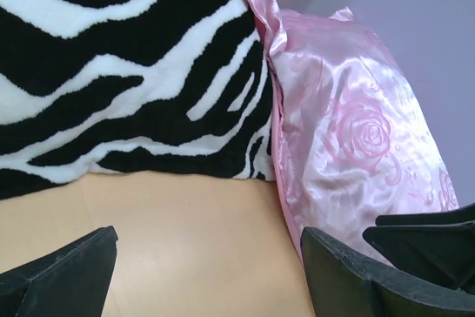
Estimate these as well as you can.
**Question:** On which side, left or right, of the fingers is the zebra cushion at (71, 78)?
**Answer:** left

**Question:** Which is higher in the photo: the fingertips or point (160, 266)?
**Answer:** In the photo, the fingertips appear higher than point (160, 266).

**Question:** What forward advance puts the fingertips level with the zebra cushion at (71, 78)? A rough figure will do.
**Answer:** Still 22 cm.

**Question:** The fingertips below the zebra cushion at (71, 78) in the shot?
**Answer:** Yes.

